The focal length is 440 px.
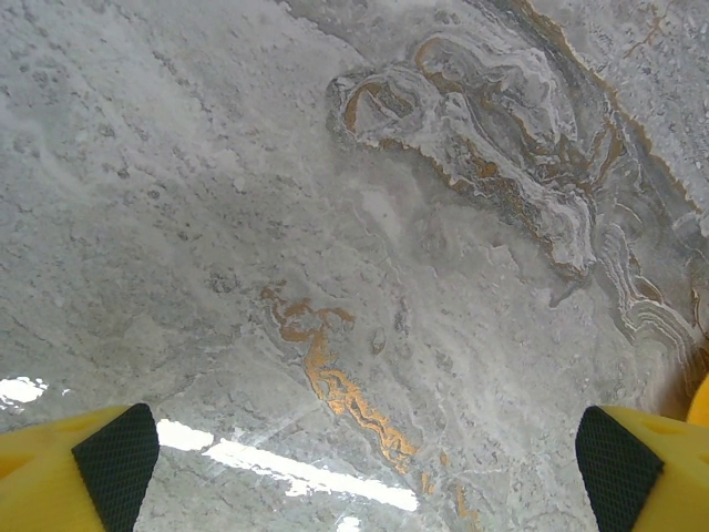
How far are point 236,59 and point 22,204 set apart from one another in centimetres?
6.1

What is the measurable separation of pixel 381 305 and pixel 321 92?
6.2 centimetres

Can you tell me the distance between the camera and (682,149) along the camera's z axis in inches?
6.09

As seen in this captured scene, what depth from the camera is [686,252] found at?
161 mm

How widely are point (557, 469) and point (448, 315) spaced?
7.6cm

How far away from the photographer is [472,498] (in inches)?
5.77

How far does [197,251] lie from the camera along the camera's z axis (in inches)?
4.41

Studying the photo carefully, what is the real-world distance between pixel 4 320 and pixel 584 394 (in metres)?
0.18

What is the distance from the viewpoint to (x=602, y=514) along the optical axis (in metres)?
0.08

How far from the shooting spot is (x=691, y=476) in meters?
0.06

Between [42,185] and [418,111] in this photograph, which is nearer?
[42,185]

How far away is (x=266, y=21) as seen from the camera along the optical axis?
0.361 ft

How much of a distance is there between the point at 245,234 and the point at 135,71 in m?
0.05

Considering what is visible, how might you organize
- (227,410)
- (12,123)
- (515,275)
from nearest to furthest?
(12,123) → (227,410) → (515,275)

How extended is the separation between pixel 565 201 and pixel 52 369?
156 millimetres

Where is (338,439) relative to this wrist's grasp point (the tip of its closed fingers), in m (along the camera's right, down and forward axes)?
(-0.008, 0.017, 0.037)

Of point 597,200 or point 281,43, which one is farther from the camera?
point 597,200

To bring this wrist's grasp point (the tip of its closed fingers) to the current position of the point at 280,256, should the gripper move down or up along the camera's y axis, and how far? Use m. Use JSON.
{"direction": "up", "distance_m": 0.038}

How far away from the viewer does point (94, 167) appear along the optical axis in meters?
0.10

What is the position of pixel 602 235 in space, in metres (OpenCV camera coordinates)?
(0.083, -0.011, 0.149)

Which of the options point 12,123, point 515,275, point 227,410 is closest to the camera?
point 12,123

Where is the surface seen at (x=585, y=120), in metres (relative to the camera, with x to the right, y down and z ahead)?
(0.074, -0.048, 0.141)

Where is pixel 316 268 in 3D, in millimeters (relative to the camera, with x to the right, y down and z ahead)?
(-12, 1, 122)

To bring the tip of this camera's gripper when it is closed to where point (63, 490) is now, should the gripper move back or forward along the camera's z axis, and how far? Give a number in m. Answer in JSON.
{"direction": "back", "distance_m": 0.026}

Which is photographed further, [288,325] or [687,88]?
[687,88]

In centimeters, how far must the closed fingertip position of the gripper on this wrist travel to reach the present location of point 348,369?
3.6

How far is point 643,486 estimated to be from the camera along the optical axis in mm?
73
